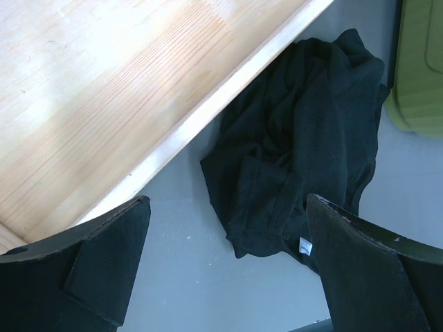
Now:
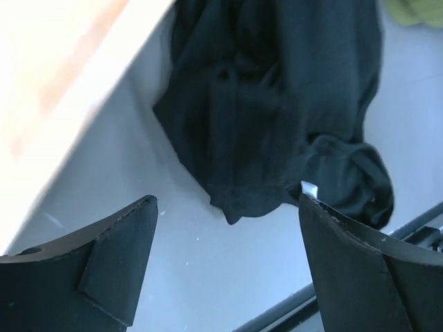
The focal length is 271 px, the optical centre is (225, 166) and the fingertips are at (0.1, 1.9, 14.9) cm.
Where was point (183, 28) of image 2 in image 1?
[232, 111]
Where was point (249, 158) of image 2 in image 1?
[259, 210]
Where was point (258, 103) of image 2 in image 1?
[272, 175]
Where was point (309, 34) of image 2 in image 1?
[313, 138]
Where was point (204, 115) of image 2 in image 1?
[235, 174]
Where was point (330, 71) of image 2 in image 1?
[324, 163]
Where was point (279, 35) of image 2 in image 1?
[293, 134]
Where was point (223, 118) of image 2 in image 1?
[247, 180]
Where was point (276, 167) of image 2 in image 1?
[277, 220]
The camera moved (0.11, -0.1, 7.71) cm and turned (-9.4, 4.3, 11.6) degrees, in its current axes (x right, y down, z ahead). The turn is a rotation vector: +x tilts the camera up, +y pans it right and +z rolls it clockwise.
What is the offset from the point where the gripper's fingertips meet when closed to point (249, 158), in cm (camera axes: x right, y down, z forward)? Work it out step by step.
Match in image 1: (259, 210)
Lens distortion: small
With the camera's turn undone = (259, 210) rotated by (9.4, -4.3, -11.6) degrees = (242, 160)
Parallax in x = 242 − 249 = -7 px, too small to triangulate
Estimated depth ≈ 16.1 cm
Right of the camera = (x − centre x) × depth / focal length = (249 − 225) × 16.1 / 271 = 1.4 cm
Down from the camera = (y − centre y) × depth / focal length = (158 − 166) × 16.1 / 271 = -0.5 cm
From the fingertips = (right, down, depth) − fingertips = (1.4, -0.5, 16.1) − (0.1, 1.9, 14.9) = (1.3, -2.4, 1.2) cm
Between the fingers? no
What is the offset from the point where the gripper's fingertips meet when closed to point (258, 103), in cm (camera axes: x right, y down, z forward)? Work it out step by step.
Match in image 1: (272, 175)
Lens distortion: small
With the camera's turn undone = (272, 175) rotated by (9.4, -4.3, -11.6) degrees = (248, 123)
Parallax in y = 123 − 103 = 20 px
Pixels from centre = 123 − 166 = -43 px
Depth = (focal length × move down − pixels from centre × move ahead) / parallax = (271 × (-0.1) − (-43) × 7.71) / 20 = (-27.1 − (-331.53)) / 20 = 304.43 / 20 = 15.2 cm
Right of the camera = (x − centre x) × depth / focal length = (258 − 225) × 15.2 / 271 = 1.9 cm
Down from the camera = (y − centre y) × depth / focal length = (103 − 166) × 15.2 / 271 = -3.5 cm
From the fingertips = (right, down, depth) − fingertips = (1.9, -3.5, 15.2) − (0.1, 1.9, 14.9) = (1.8, -5.4, 0.3) cm
Between the fingers? no
